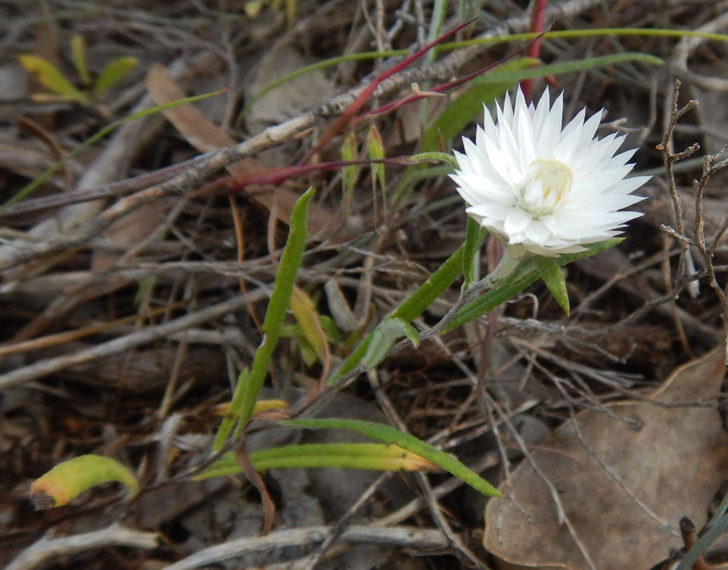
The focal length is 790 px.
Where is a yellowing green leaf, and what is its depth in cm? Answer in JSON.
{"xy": [325, 459], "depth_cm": 13.5}
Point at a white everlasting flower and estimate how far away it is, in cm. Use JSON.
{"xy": [545, 179], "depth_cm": 11.3}
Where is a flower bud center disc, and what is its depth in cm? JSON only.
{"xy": [545, 185], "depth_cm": 11.2}
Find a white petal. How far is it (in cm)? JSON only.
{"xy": [541, 113], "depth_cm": 12.0}
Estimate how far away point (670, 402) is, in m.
0.153
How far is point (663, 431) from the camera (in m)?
0.152
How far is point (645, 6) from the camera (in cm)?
19.5
